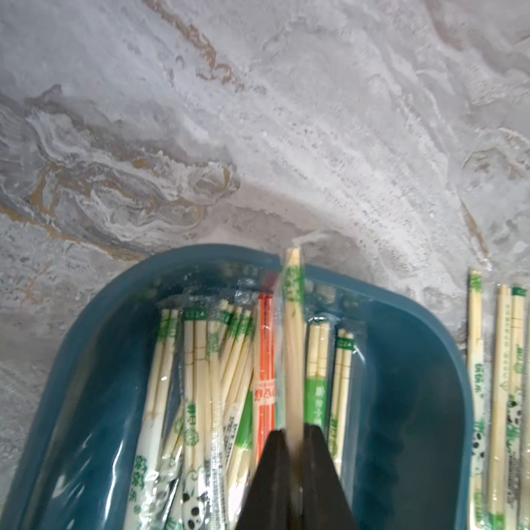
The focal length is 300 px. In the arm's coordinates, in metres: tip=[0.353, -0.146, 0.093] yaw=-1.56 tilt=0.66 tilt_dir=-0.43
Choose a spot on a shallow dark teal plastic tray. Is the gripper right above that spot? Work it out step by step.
Shallow dark teal plastic tray: at (415, 413)
Going straight down, the gripper lands at: (256, 390)
Offset right in the image ≈ 0.079 m
Offset up in the image ≈ -0.012 m
Image right, in the arm's axes = (cos(yaw), sin(yaw)) = (cos(-1.56), sin(-1.56)) = (0.011, -1.000)
Image up, in the arm's axes = (-sin(yaw), cos(yaw)) = (1.000, 0.011)
Move = offset right * image right + offset up * image up = 0.079 * (0.011, -1.000) + (-0.012) * (1.000, 0.011) = (-0.011, -0.079) m
New position = tip + move = (0.353, -0.146) + (-0.011, -0.079) = (0.342, -0.225) m
Distance to move = sqrt((-0.011)^2 + (-0.079)^2) = 0.080 m
Lined up (within 0.02 m)? 0.080 >= 0.02, so no
